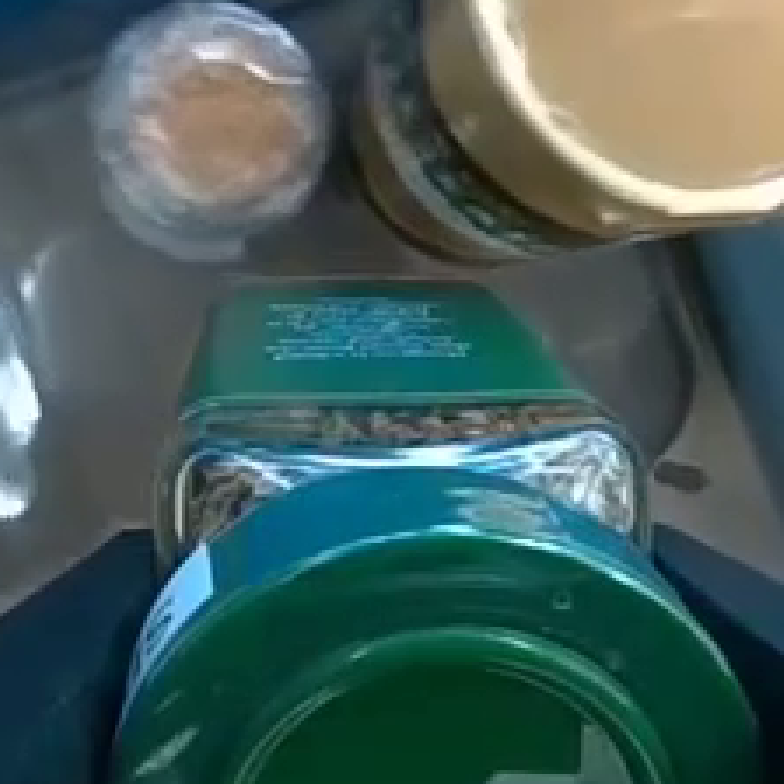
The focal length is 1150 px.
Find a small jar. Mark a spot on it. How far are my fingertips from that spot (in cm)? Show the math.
Where the fingertips would meet: pixel (427, 591), depth ≈ 10.9 cm
Small jar: pixel (362, 372), depth ≈ 10.6 cm
Forward = object depth - fingertip depth = 10.6 - 10.9 = -0.3 cm
Right of the fingertips ≈ -0.6 cm
Down from the fingertips ≈ -2.1 cm
Total distance = √(forward² + right² + down²) = √((-0.3)² + (-0.6)² + (-2.1)²) = 2.2 cm
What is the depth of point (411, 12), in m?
0.160
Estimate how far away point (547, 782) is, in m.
0.073
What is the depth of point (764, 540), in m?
0.258
